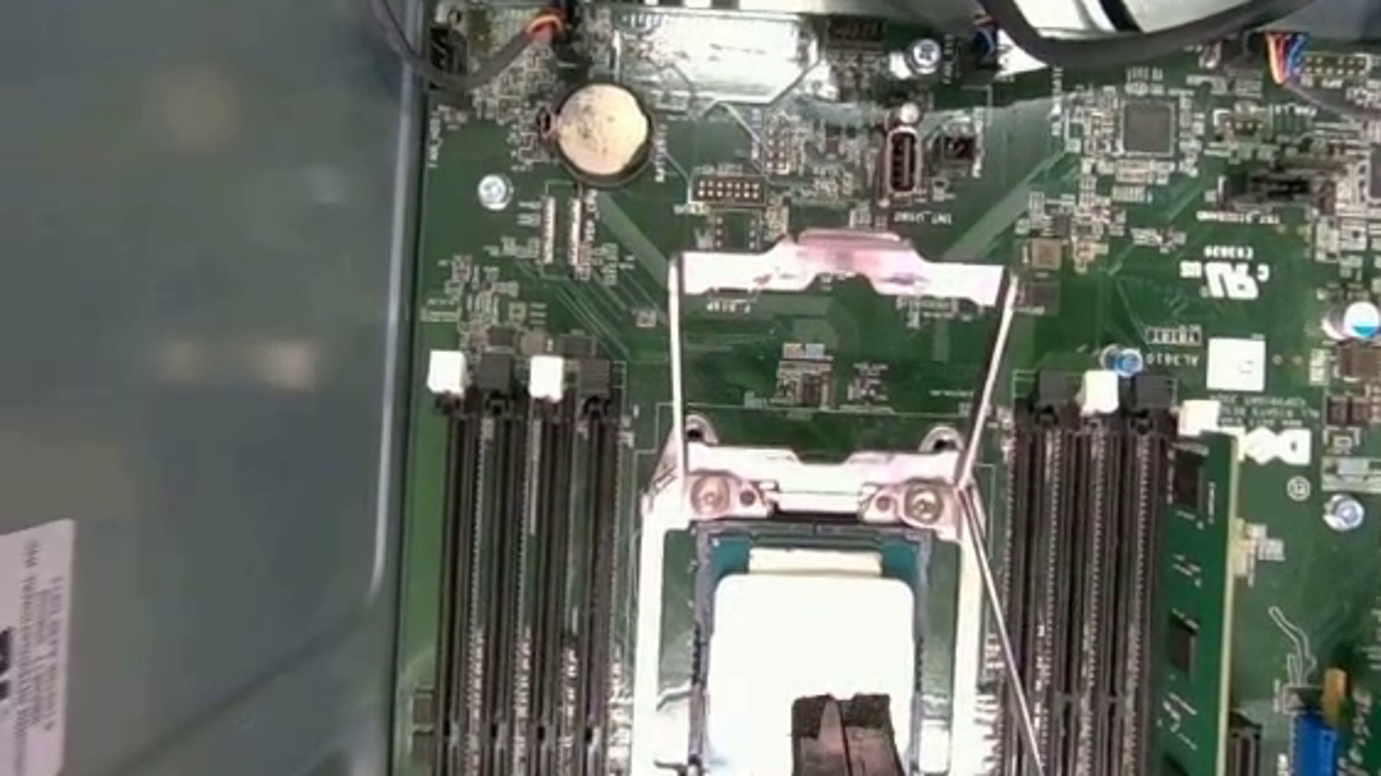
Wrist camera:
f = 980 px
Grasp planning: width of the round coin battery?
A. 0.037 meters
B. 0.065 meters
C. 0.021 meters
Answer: C
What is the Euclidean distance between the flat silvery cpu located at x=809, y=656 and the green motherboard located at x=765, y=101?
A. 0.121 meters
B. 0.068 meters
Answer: A
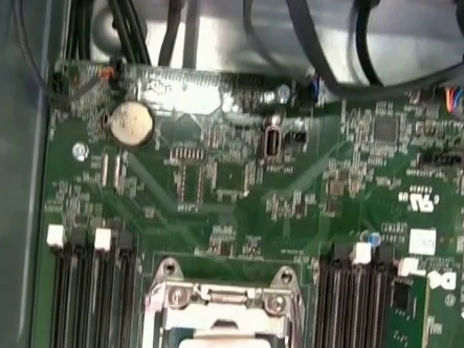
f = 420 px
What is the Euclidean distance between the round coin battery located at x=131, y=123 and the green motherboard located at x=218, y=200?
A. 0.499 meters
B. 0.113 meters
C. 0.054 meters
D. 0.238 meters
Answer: C
